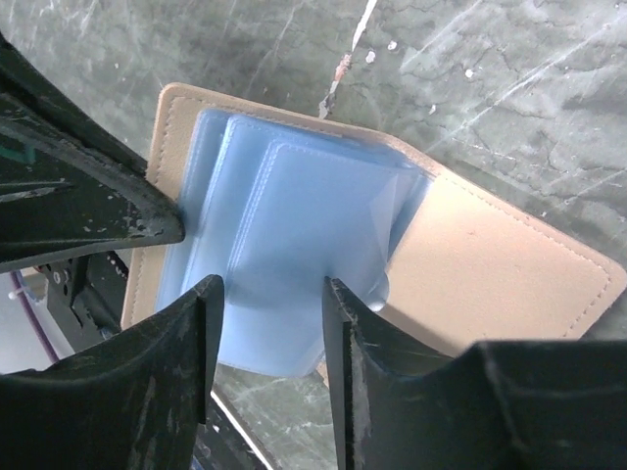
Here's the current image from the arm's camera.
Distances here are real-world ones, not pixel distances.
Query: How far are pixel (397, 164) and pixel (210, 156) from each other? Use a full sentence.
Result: Pixel (210, 156) lies at a distance from pixel (397, 164) of about 6.0 centimeters.
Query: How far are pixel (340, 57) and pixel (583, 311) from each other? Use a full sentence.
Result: The actual distance between pixel (340, 57) and pixel (583, 311) is close to 11.7 centimeters.
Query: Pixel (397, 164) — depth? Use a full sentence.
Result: The camera is separated from pixel (397, 164) by 14.0 centimeters.
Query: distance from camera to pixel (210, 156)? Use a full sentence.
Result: The range from the camera to pixel (210, 156) is 13.0 centimeters.
